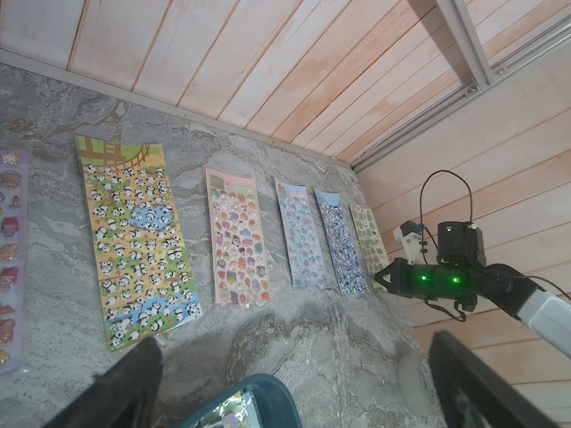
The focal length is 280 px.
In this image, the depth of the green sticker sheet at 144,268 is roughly thirty centimetres.
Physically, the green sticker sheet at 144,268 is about twenty-one centimetres in length.
